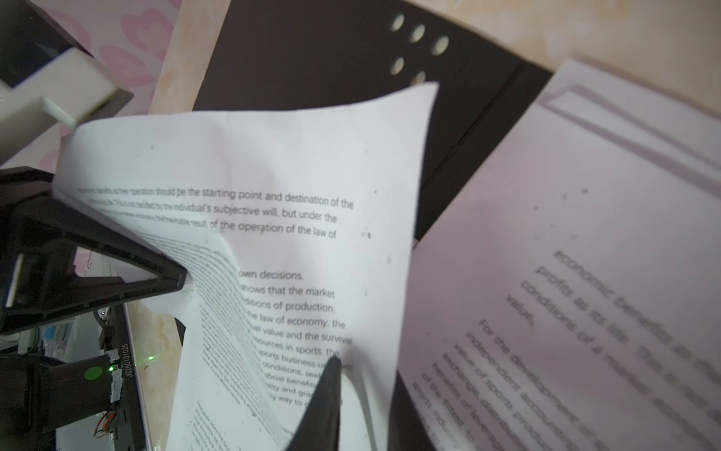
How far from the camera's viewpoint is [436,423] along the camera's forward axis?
97 millimetres

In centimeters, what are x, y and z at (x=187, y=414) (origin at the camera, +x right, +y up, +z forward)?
(-14.2, -14.7, 20.9)

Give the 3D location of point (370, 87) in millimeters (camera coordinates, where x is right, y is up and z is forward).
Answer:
(6, 67, 131)

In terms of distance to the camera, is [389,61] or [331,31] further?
[331,31]

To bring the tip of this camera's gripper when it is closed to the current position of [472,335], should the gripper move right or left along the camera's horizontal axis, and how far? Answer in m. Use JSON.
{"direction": "right", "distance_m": 0.042}

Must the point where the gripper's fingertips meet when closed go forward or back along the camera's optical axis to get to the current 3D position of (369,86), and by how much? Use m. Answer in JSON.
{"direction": "forward", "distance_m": 0.037}

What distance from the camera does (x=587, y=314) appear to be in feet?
0.244

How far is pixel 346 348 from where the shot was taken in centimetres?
9.9

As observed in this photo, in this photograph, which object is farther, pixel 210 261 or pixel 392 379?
pixel 210 261

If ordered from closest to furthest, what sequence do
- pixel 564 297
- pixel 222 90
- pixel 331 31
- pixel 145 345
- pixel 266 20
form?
1. pixel 564 297
2. pixel 331 31
3. pixel 266 20
4. pixel 222 90
5. pixel 145 345

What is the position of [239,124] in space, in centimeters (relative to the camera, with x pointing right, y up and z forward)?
(-4.9, 3.9, 10.3)

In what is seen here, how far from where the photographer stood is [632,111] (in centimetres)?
7.4

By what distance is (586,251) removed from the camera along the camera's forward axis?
0.075 m

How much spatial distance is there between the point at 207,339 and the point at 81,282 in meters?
0.080

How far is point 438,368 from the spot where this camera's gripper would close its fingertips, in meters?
0.033

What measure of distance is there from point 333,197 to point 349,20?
111 millimetres

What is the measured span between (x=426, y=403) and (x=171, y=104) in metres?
0.385

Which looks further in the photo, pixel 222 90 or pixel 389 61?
pixel 222 90

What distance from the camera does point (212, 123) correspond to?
0.104 metres

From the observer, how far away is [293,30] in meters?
0.173

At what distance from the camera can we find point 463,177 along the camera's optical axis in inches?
3.93

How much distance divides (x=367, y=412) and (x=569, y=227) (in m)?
0.092

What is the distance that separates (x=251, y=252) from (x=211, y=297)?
0.292 feet

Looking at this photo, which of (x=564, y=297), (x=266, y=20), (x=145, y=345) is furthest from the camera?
(x=145, y=345)

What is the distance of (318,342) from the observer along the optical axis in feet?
0.345

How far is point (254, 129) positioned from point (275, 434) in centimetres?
15.1

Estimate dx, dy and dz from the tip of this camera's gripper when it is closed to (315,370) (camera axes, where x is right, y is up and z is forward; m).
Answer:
(-0.017, -0.008, 0.014)
